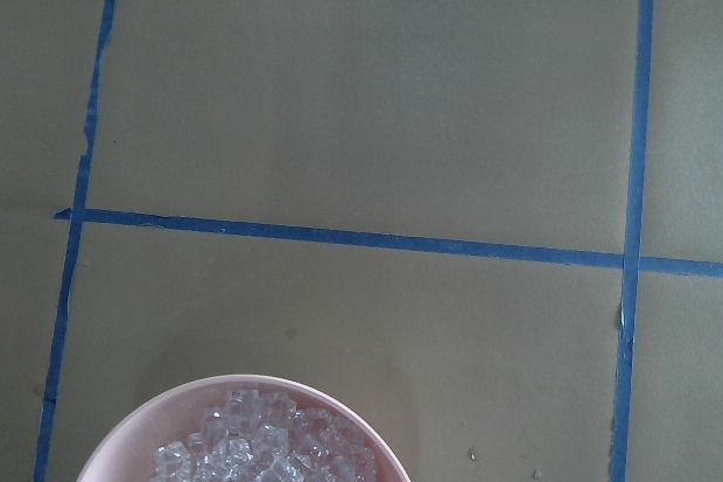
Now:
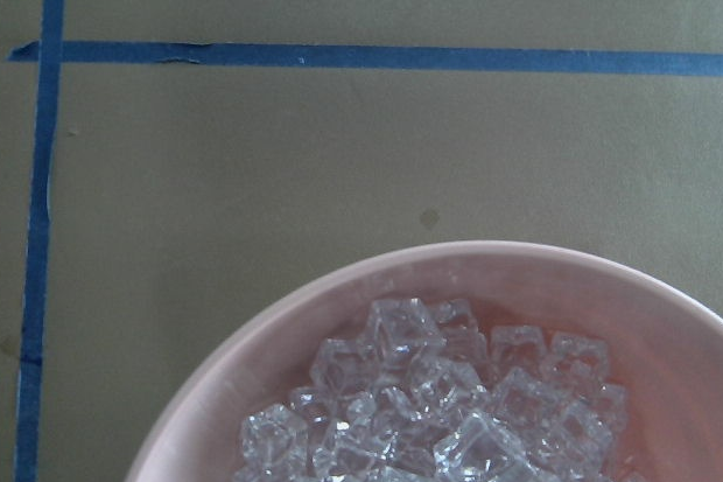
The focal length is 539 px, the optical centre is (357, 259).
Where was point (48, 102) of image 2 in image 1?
[73, 245]
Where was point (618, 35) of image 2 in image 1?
[417, 226]
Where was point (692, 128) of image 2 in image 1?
[458, 288]
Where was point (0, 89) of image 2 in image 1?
[46, 235]
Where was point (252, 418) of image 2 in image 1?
[161, 448]
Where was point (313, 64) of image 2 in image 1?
[229, 233]
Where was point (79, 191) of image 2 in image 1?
[86, 300]
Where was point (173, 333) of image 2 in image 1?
[133, 390]
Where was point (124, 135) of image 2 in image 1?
[115, 269]
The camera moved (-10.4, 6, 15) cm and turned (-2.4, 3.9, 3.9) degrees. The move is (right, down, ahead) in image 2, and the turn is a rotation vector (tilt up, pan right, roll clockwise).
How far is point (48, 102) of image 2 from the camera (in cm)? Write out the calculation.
Same point in image 1: (73, 245)
Lens distortion: small
With the camera's turn undone = (73, 245) rotated by (2.4, -3.9, -3.9) degrees = (23, 243)
Shift in y = 243 - 102 = 141 px
Pixels from centre = 243 - 259 = -16 px
Depth = (focal length · move down - pixels from centre · move ahead) / shift = (539 · 6 - (-16) · 15) / 141 = (3234 - (-240)) / 141 = 3474 / 141 = 24.6 cm
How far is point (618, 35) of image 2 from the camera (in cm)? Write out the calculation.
Same point in image 1: (417, 226)
Lens distortion: small
With the camera's turn undone = (417, 226) rotated by (2.4, -3.9, -3.9) degrees = (377, 201)
Shift in x = 377 - 618 = -241 px
Pixels from centre = 377 - 357 = 20 px
Depth = (focal length · move right - pixels from centre · move ahead) / shift = (539 · (-10.4) - 20 · 15) / (-241) = (-5605.6 - 300) / (-241) = -5905.6 / (-241) = 24.5 cm
